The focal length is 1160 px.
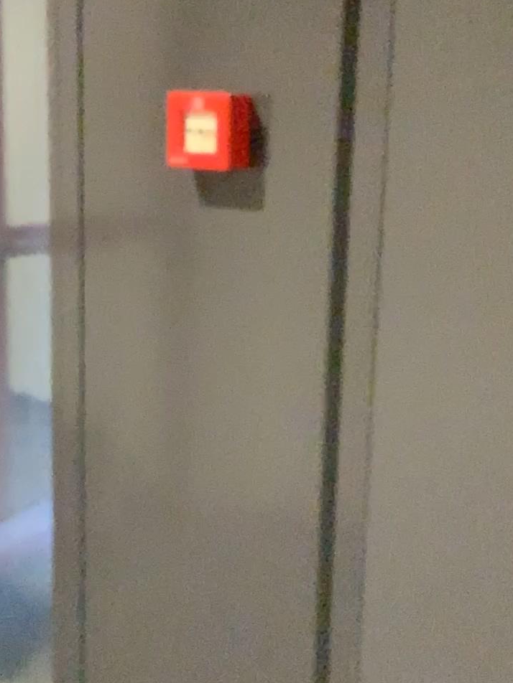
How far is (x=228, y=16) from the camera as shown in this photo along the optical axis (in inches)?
52.6

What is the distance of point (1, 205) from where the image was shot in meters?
3.37

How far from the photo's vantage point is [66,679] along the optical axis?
1.69 metres

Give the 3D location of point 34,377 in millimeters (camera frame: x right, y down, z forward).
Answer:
(-676, 109, 3520)

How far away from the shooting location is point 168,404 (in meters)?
1.48

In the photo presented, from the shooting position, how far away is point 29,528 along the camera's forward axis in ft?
11.4

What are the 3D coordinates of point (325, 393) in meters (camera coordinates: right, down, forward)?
(0.08, 0.06, 1.35)

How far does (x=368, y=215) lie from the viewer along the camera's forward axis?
1.30 meters

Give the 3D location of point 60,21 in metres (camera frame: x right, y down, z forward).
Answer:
(-0.25, -0.41, 1.47)

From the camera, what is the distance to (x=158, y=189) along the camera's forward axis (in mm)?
1435

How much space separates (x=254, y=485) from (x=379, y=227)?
36 cm

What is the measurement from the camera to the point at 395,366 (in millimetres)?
1325

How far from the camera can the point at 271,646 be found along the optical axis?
146cm
